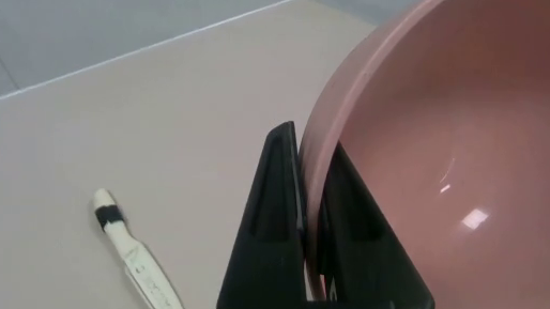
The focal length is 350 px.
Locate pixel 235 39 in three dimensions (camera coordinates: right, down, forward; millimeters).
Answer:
(-82, -241, 729)

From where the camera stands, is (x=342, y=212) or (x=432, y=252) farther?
(x=432, y=252)

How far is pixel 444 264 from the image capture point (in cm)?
15.3

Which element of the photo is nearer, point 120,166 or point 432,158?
point 432,158

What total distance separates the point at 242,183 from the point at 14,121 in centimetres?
35.8

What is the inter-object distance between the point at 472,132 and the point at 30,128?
0.55 m

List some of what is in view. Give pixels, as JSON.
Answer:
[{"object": "black band", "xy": [109, 215]}]

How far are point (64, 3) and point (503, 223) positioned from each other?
0.64m

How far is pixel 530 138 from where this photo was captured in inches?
6.05

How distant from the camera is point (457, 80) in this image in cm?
14.4

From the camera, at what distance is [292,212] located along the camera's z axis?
8.1 cm

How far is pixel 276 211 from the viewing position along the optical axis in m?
0.08

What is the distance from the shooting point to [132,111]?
0.53 meters

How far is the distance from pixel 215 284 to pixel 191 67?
1.390 feet

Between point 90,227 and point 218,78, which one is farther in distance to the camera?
point 218,78

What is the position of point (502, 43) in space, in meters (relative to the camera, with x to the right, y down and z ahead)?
(0.087, -0.043, 0.133)

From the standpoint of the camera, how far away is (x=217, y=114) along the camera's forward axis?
0.53m

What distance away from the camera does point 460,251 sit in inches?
6.12
